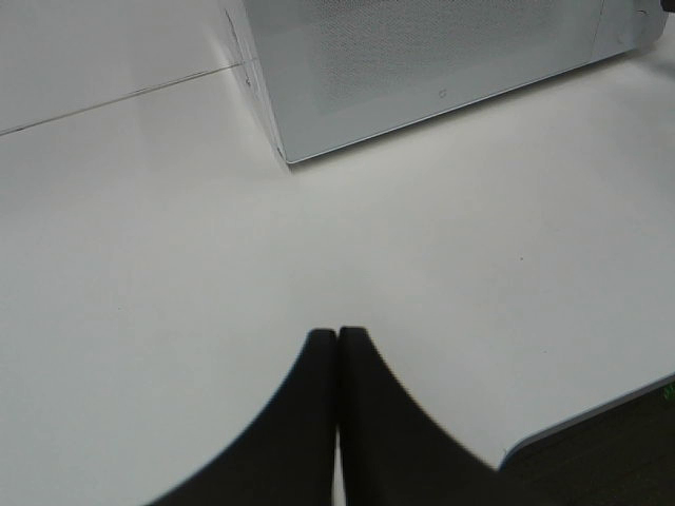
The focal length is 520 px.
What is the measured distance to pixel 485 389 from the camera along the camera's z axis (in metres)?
0.360

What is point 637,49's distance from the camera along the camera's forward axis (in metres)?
0.587

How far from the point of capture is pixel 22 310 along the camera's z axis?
0.464 m

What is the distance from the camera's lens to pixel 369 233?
1.531 ft

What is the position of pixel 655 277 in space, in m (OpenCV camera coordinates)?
(0.242, 0.036, 0.398)

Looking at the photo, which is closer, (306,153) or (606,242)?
(606,242)

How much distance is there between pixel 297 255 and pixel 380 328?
4.13 inches

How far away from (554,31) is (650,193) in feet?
0.610

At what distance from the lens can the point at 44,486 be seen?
1.173 feet

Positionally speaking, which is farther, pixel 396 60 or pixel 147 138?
pixel 147 138

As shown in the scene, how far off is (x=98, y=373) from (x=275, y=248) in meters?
0.173

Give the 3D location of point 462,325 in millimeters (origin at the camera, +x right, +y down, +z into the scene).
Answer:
(96, 72, 394)

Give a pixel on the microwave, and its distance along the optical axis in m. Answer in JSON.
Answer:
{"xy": [422, 54], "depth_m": 0.483}

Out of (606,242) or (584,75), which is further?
(584,75)

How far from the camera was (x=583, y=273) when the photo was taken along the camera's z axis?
409 millimetres

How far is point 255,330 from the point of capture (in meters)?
0.416

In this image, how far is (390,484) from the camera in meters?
0.062

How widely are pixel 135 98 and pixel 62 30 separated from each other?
0.124 meters
